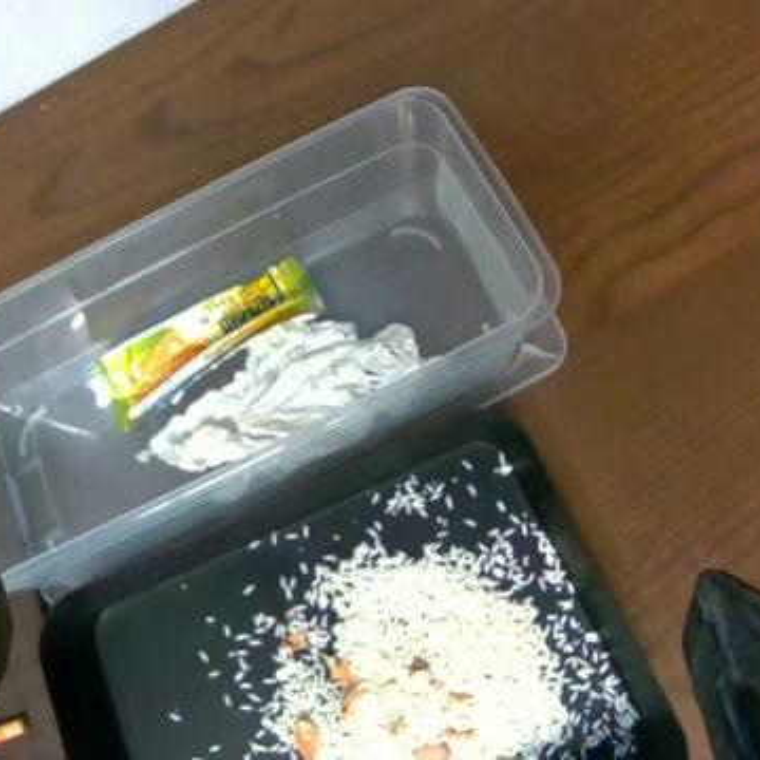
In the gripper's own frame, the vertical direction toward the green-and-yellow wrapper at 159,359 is down.
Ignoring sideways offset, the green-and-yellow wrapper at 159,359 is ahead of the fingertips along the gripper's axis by 28.9 centimeters.
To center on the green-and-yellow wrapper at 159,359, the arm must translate left.
